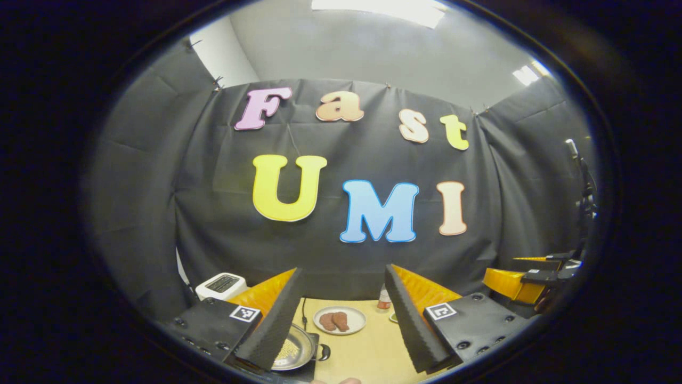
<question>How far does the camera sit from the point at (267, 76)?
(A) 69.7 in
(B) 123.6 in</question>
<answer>A</answer>
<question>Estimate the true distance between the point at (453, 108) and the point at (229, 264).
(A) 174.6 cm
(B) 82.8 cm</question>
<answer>A</answer>
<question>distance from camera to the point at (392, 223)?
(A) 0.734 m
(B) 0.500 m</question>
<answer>A</answer>
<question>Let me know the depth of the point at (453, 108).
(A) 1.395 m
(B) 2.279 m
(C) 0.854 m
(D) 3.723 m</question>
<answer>C</answer>
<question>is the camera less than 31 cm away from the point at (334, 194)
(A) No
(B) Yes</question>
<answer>A</answer>
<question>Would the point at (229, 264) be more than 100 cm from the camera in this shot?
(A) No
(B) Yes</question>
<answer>A</answer>
